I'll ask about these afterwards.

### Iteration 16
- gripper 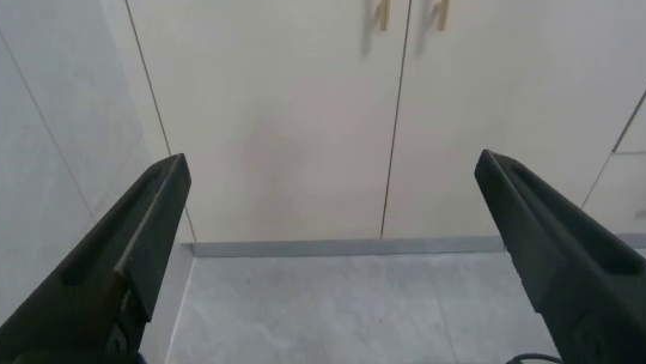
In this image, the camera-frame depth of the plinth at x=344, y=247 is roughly 0.94 m.

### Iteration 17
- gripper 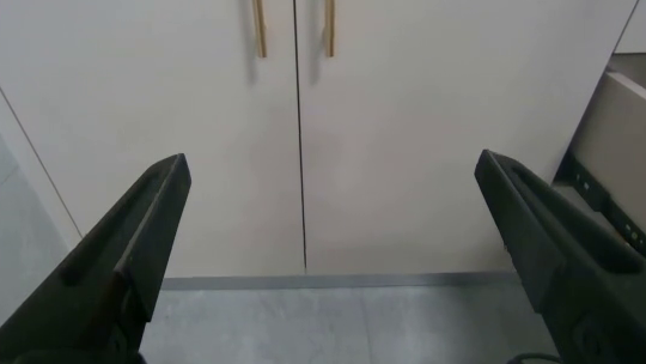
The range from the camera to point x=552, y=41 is 0.49 m.

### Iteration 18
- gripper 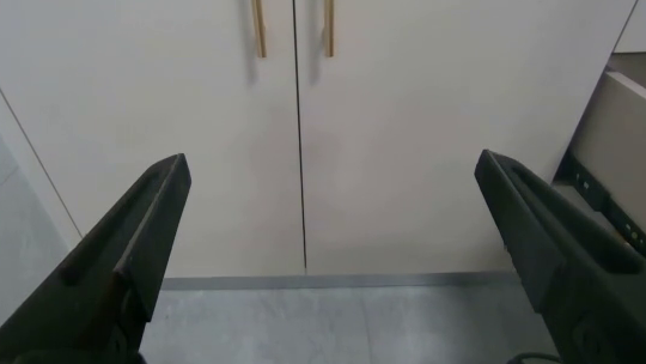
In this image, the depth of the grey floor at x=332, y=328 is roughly 0.80 m.
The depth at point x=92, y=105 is 0.52 m.
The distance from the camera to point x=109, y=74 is 0.49 m.
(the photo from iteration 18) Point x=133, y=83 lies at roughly 0.50 m from the camera.
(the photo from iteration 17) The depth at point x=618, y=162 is 0.51 m.

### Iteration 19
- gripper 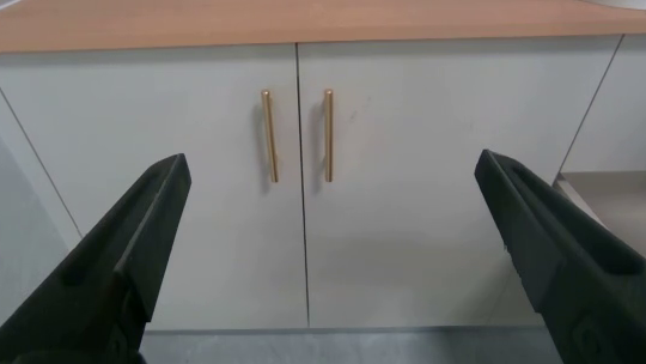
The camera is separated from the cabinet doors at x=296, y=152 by 0.58 m.
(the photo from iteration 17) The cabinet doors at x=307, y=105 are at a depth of 0.54 m.
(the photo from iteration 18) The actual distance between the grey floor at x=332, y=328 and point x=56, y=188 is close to 0.57 m.
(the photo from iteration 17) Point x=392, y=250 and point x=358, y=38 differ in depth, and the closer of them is point x=358, y=38.
